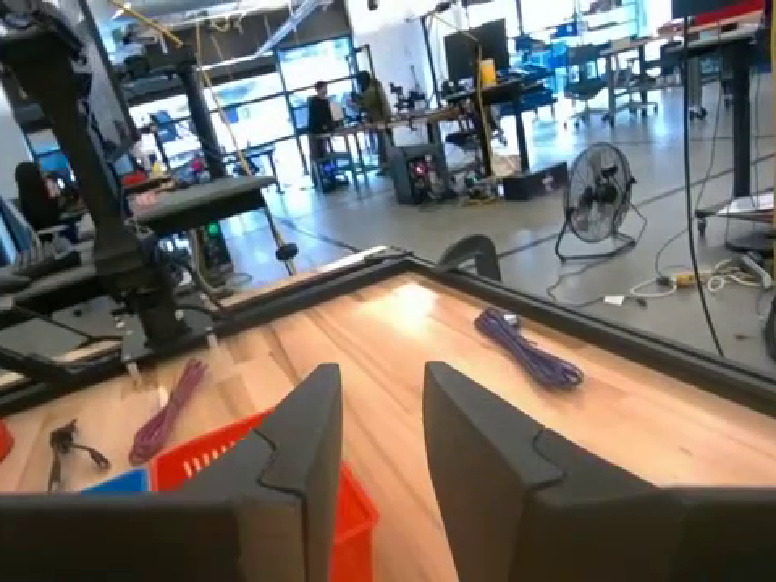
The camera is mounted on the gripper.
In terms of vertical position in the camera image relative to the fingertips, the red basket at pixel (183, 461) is further down.
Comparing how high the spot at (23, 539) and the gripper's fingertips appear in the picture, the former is lower.
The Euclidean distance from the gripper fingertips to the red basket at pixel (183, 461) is 303 mm.
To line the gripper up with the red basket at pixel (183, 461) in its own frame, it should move 118 mm to the left and 185 mm down.
